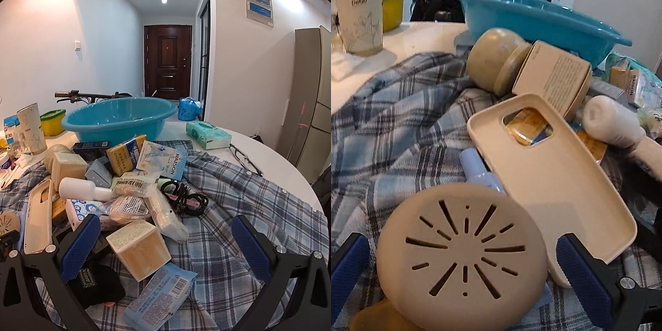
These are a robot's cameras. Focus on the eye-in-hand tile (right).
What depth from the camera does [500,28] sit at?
203mm

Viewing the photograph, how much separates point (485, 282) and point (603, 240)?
91 millimetres

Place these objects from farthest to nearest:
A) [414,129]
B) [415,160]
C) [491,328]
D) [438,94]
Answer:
[438,94]
[414,129]
[415,160]
[491,328]

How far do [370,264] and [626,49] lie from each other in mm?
1960

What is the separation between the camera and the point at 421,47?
325mm

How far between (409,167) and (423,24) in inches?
17.42

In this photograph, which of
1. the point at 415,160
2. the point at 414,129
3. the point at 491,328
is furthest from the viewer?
the point at 414,129

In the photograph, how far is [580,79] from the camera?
17.5 centimetres

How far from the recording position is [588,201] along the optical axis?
0.483 ft

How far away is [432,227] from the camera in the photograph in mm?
97

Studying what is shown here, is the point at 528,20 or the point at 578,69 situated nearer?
the point at 578,69

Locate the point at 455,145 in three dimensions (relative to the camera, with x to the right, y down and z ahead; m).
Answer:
(-0.030, -0.015, 0.165)

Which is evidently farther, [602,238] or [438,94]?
[438,94]

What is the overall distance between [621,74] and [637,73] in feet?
0.206

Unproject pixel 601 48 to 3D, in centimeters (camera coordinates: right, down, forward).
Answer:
(15.6, -16.6, 26.7)

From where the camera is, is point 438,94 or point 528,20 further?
point 528,20

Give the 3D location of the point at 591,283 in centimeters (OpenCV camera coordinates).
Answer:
(4.0, 4.7, 7.7)

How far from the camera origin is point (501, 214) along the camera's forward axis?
0.358ft

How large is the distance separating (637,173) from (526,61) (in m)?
0.149

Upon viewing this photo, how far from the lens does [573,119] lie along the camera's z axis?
208 millimetres

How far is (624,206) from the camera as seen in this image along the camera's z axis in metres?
0.140

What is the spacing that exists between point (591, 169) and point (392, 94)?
18.7 centimetres

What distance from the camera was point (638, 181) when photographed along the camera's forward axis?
189 millimetres
